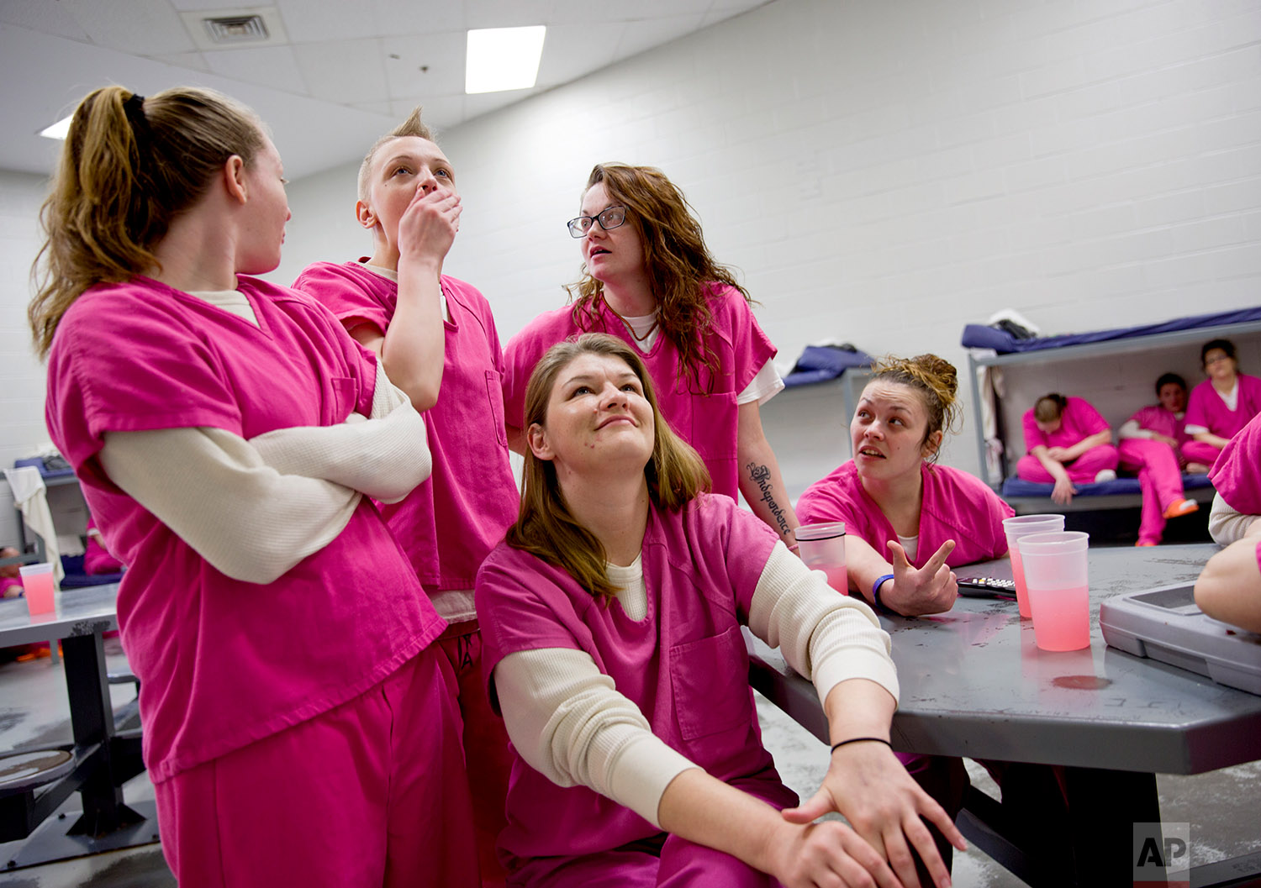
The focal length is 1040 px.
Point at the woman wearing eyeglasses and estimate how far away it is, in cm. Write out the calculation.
Location: (667, 330)
Edges: (584, 191), (792, 542)
Size in pixels = sqrt((792 - 584)^2 + (542 - 191)^2) = 408 px
Physical size ≈ 71.6 cm
Depth = focal length * physical size / size in pixels = 1040 * 71.6 / 408 = 182.5 cm
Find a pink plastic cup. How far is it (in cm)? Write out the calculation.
Location: (1058, 588)
Edges: (1051, 533), (1066, 650)
Size in pixels = sqrt((1066 - 1051)^2 + (650 - 533)^2) = 118 px
Physical size ≈ 13.5 cm
Depth = focal length * physical size / size in pixels = 1040 * 13.5 / 118 = 119.0 cm
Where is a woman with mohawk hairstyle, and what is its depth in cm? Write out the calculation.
Location: (451, 405)
Edges: (395, 133), (496, 870)
Size in pixels = sqrt((496 - 395)^2 + (870 - 133)^2) = 744 px
Physical size ≈ 105.0 cm
Depth = focal length * physical size / size in pixels = 1040 * 105.0 / 744 = 146.8 cm
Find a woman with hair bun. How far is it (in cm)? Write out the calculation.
Location: (910, 517)
Edges: (895, 358), (948, 860)
Size in pixels = sqrt((948 - 895)^2 + (860 - 358)^2) = 505 px
Physical size ≈ 81.1 cm
Depth = focal length * physical size / size in pixels = 1040 * 81.1 / 505 = 167.0 cm
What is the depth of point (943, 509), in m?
1.664
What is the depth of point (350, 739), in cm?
111.6
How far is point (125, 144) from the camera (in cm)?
109.3
